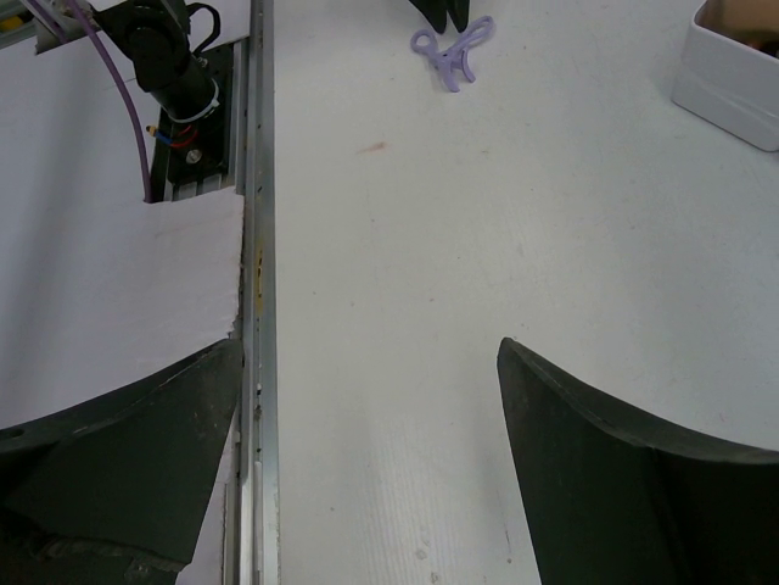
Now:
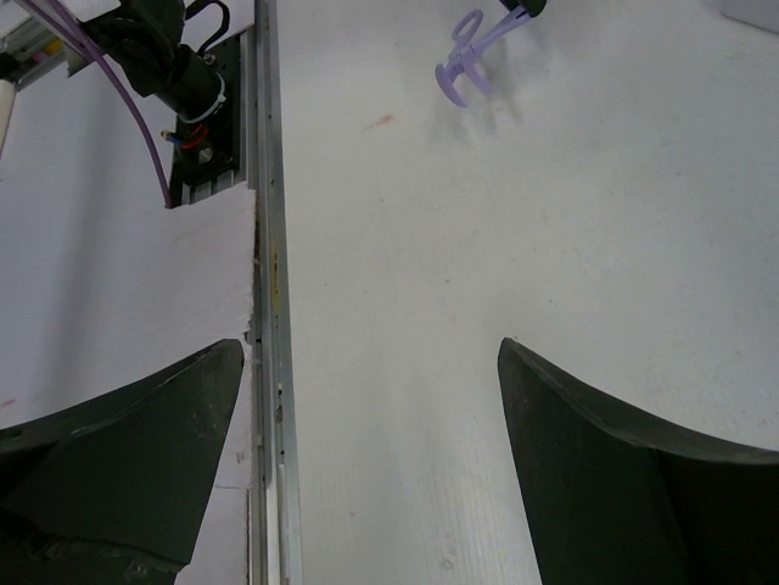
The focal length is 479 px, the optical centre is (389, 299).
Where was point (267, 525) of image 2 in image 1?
[243, 519]
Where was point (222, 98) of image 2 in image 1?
[215, 102]
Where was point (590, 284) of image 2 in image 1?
[557, 313]
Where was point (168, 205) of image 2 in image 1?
[148, 199]
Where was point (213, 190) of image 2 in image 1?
[199, 191]
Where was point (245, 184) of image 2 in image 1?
[233, 189]
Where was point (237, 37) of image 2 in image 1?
[231, 45]
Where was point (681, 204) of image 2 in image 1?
[634, 252]
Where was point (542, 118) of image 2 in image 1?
[521, 165]
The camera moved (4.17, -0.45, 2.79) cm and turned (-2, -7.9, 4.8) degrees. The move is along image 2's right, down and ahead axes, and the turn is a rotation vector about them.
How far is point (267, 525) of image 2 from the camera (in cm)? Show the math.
In image 1: (243, 519)
Lens distortion: small
Without the rotation = (243, 519) rotated by (2, 7.9, -4.8) degrees = (331, 501)
Shift in x = 331 - 267 = 64 px
Pixels from centre = 331 - 389 = -58 px
Depth = (focal length * move right - pixels from centre * move ahead) / shift = (479 * 4.17 - (-58) * 2.79) / 64 = (1997.43 - (-161.82)) / 64 = 2159.25 / 64 = 33.7 cm
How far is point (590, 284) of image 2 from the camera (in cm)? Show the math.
In image 1: (557, 313)
Lens distortion: small
Without the rotation = (557, 313) rotated by (2, 7.9, -4.8) degrees = (635, 279)
Shift in x = 635 - 590 = 45 px
Pixels from centre = 635 - 389 = 246 px
Depth = (focal length * move right - pixels from centre * move ahead) / shift = (479 * 4.17 - 246 * 2.79) / 45 = (1997.43 - 686.34) / 45 = 1311.09 / 45 = 29.1 cm
